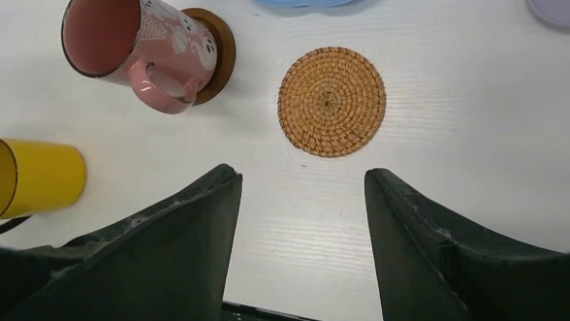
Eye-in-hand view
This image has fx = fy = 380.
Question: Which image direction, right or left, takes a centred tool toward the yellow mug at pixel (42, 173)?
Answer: left

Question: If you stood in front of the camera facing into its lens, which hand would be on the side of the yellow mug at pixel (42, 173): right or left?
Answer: right

